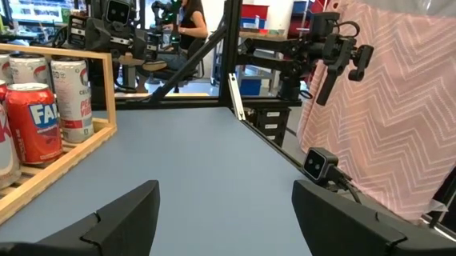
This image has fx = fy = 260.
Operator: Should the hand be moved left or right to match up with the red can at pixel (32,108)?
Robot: left
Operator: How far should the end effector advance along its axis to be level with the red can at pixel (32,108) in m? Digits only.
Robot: 0.268
